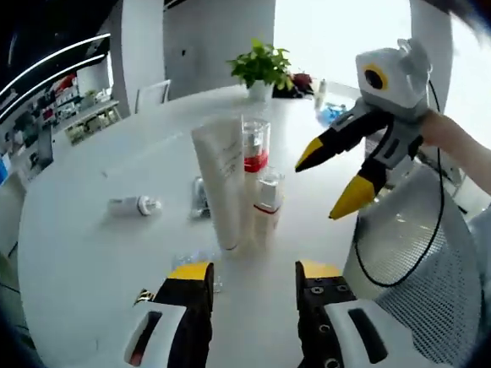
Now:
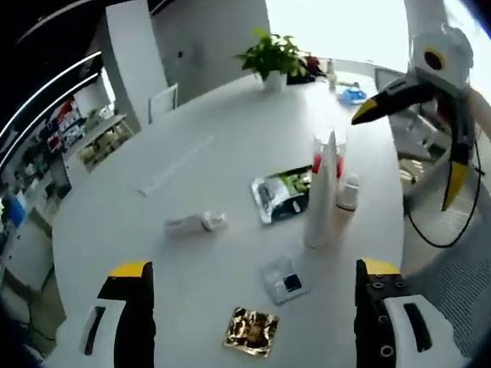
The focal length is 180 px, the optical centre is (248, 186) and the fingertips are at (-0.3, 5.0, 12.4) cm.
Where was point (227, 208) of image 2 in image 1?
[167, 197]
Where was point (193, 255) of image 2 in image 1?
[124, 235]
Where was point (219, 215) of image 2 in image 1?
[154, 201]
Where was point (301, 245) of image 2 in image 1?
[216, 242]
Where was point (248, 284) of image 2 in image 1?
[159, 269]
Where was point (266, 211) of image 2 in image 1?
[200, 206]
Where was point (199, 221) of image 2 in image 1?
[136, 203]
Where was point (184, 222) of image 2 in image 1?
[124, 202]
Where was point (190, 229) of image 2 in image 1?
[129, 210]
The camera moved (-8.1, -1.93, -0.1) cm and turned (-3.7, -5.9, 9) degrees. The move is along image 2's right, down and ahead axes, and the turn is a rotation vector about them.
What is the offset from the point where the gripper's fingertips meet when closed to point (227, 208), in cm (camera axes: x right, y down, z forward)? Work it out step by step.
In image 1: (167, 197)
Lens distortion: too large to triangulate
Depth by eye ≈ 34.5 cm
Right of the camera = (x − centre x) × depth / focal length = (227 − 248) × 34.5 / 180 = -4.0 cm
Down from the camera = (y − centre y) × depth / focal length = (208 − 186) × 34.5 / 180 = 4.2 cm
From the fingertips = (right, down, depth) − fingertips = (-4.0, 4.2, 34.5) − (-0.3, 5.0, 12.4) = (-3.7, -0.8, 22.1) cm
Between the fingers? no
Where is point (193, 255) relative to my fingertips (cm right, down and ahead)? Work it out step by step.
In image 1: (124, 235)
Lens distortion: too large to triangulate
Depth by eye ≈ 28.0 cm
Right of the camera ≈ -9.4 cm
Down from the camera ≈ 11.7 cm
From the fingertips = (right, down, depth) − fingertips = (-9.4, 11.7, 28.0) − (-0.3, 5.0, 12.4) = (-9.1, 6.7, 15.6) cm
Between the fingers? no
